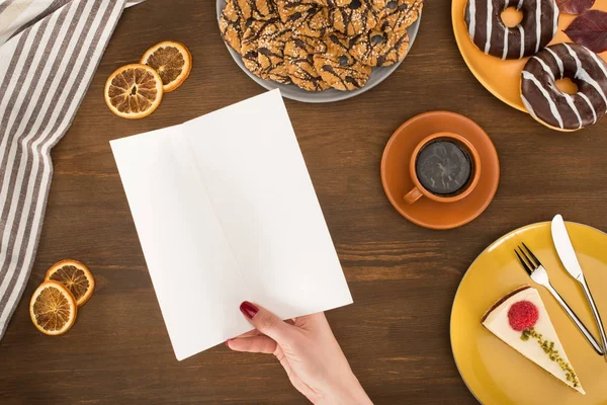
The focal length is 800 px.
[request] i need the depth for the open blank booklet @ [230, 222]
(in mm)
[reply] ~799 millimetres.
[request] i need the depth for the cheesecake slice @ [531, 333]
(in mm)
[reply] ~814 millimetres.
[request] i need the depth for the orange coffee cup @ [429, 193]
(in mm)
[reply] ~780 millimetres.
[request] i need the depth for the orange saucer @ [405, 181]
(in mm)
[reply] ~821 millimetres.
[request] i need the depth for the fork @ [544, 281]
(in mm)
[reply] ~814 millimetres.
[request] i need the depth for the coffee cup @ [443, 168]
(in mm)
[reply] ~801 millimetres.
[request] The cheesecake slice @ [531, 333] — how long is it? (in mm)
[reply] ~127 millimetres.
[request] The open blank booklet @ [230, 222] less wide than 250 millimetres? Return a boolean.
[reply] True
